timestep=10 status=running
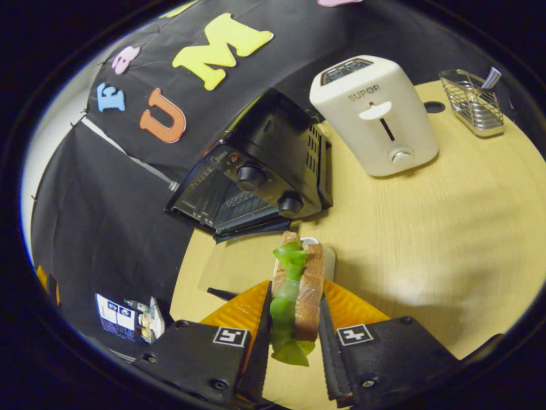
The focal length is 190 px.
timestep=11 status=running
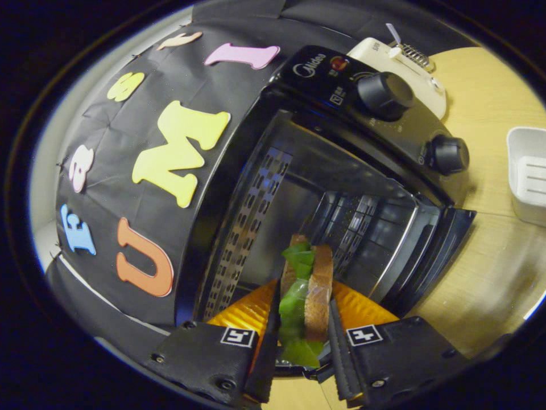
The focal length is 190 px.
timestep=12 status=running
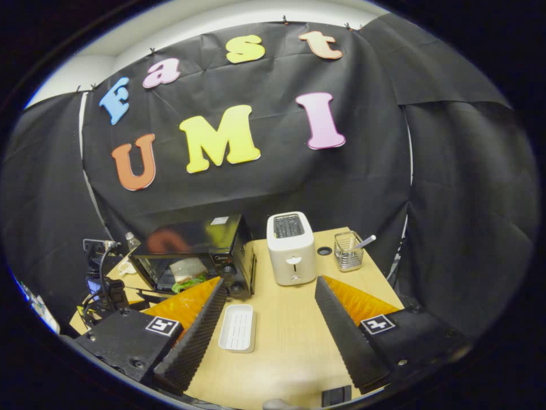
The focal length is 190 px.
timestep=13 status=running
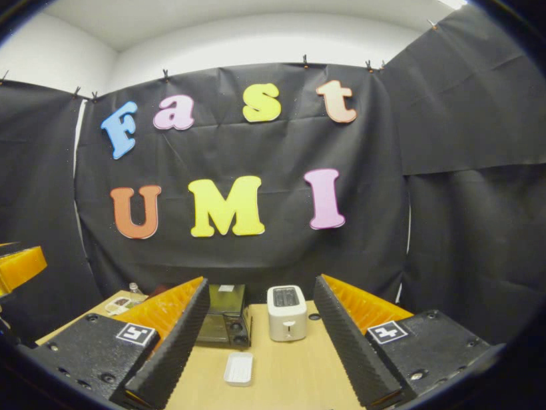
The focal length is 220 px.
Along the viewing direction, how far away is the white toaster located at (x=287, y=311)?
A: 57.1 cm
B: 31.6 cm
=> A
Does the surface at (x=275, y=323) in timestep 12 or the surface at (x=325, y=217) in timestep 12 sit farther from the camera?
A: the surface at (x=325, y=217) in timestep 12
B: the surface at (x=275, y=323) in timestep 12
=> A
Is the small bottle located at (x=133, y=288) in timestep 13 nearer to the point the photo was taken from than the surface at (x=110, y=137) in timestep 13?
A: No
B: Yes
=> B
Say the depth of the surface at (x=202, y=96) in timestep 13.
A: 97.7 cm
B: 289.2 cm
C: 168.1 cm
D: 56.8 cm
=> A
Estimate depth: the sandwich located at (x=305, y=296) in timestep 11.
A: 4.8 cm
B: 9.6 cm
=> B
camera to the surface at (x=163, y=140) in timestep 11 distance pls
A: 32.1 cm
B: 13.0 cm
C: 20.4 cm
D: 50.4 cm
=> D
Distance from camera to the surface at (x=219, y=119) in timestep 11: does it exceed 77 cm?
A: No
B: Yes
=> A
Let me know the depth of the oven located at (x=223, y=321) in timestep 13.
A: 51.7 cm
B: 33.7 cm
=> A
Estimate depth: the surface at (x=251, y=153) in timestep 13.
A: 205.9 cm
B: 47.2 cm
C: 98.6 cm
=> C
